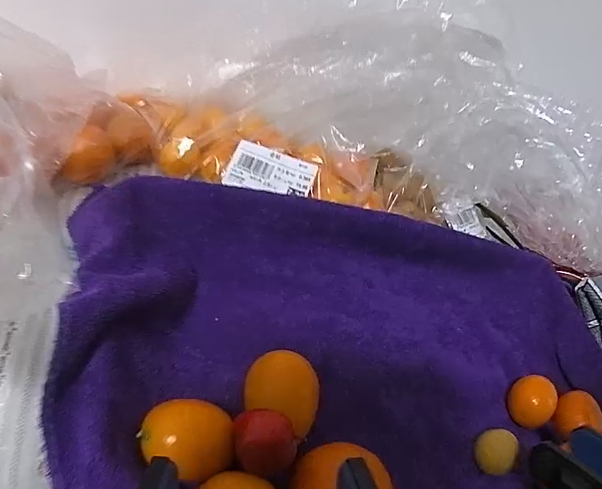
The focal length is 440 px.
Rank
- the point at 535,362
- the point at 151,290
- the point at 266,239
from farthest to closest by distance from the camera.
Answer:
the point at 535,362
the point at 266,239
the point at 151,290

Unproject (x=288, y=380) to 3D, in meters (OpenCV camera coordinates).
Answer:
(-0.005, 0.053, 0.167)

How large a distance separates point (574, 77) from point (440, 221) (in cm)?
27.4

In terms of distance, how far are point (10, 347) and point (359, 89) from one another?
1.013 feet

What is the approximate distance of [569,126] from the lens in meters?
0.34

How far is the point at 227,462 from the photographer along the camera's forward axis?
0.14 meters

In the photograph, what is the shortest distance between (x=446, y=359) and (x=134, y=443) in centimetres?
18.5

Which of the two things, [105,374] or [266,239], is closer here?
[105,374]

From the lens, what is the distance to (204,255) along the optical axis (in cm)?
23.9

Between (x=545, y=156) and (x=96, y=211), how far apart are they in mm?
418

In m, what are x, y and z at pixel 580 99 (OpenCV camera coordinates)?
(0.315, -0.186, 0.410)

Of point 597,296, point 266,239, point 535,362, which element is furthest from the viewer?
point 597,296

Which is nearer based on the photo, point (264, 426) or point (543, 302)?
point (264, 426)

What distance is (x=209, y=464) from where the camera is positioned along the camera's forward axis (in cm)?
13.4

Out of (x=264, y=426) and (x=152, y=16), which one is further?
(x=152, y=16)

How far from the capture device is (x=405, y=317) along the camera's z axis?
0.869 feet

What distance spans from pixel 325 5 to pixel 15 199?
0.29 meters

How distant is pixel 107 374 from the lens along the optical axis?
13.9 cm

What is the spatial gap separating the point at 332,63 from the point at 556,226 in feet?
0.88

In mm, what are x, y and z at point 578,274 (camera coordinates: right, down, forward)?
(265, 11, 362)

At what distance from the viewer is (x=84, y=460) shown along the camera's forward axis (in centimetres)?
11.4

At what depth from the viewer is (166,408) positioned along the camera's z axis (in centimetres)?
14.2

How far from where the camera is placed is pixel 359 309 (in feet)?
0.83
